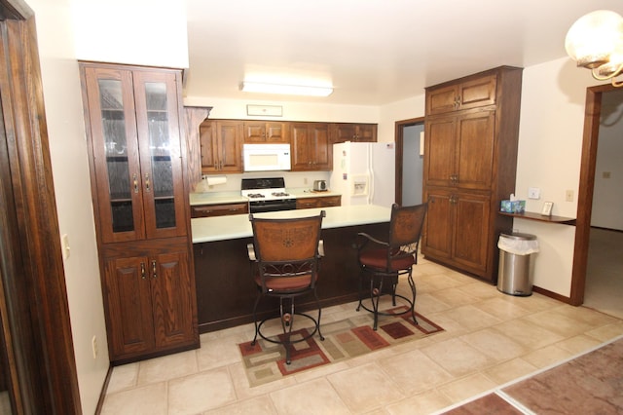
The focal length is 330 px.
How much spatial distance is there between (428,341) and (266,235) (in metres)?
1.64

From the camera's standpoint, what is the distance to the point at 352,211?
347cm

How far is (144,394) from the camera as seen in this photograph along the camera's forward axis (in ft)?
6.95

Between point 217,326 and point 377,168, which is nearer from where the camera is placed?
point 217,326

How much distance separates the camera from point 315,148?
5.75 m

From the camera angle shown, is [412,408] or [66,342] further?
[412,408]

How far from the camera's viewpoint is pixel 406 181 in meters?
6.67

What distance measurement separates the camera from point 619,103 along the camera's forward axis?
5.24 meters

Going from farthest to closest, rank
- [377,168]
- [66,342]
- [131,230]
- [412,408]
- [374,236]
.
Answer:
[377,168]
[374,236]
[131,230]
[412,408]
[66,342]

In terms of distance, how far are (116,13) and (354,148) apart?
3.84 meters

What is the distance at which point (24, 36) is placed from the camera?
133 cm

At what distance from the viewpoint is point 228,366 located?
2381 millimetres

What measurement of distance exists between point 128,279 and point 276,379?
1274 millimetres

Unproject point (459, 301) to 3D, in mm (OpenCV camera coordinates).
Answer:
(1560, 987, 3424)

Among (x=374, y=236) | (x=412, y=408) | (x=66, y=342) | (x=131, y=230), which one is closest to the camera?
(x=66, y=342)

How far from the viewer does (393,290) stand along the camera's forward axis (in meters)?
3.36

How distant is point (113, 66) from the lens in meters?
2.18

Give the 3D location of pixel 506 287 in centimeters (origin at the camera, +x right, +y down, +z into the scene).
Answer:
(216, 89, 360)

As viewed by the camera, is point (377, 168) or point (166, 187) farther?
point (377, 168)

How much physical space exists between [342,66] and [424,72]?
3.29ft

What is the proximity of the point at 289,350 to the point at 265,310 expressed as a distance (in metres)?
0.62

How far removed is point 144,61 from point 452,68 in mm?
3095

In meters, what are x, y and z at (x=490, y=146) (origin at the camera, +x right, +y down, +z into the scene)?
(2.01, -0.69, 3.67)
